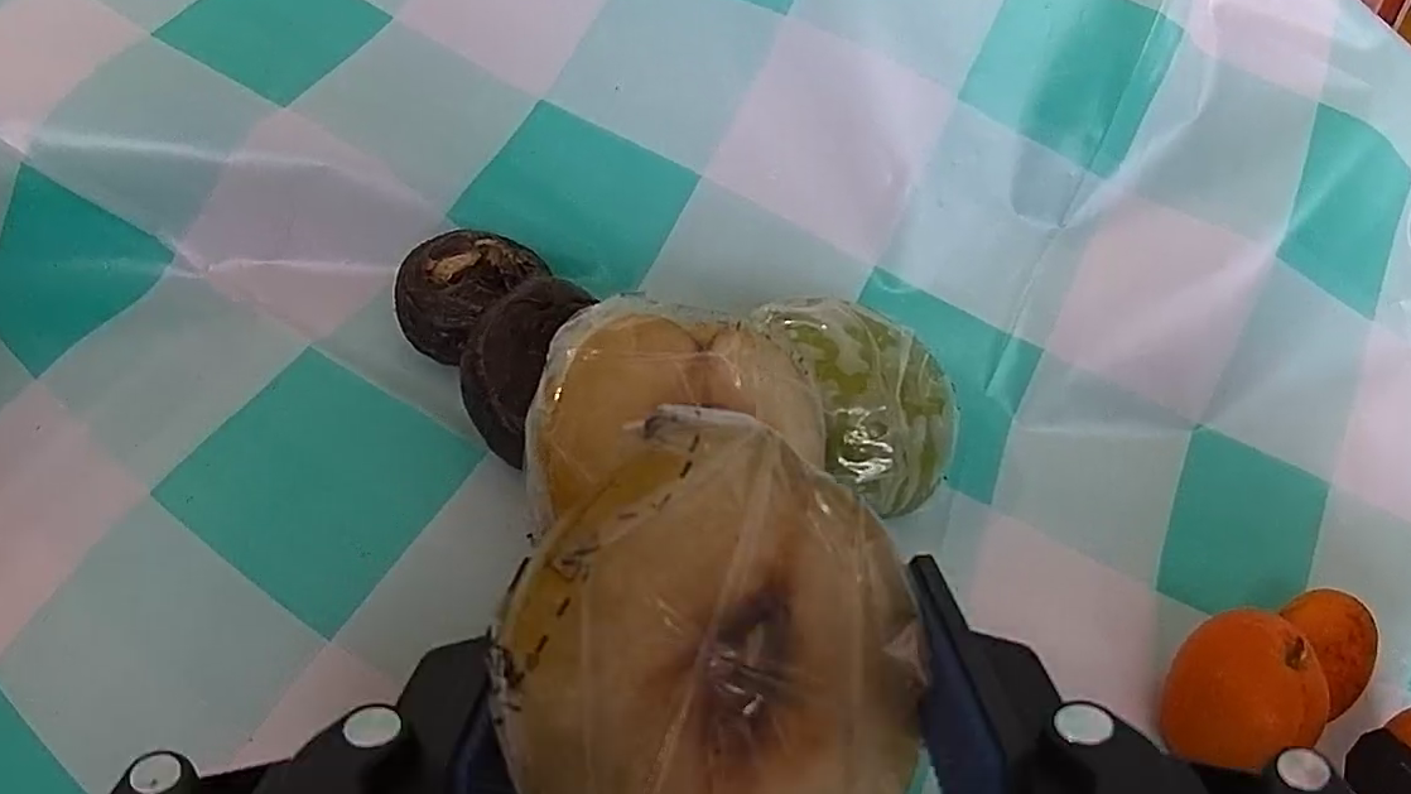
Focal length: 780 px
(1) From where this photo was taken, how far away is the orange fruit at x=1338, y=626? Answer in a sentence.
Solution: The camera is 15 centimetres from the orange fruit at x=1338, y=626.
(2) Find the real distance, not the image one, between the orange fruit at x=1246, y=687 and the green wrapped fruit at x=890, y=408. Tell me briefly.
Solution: Close to 11 centimetres.
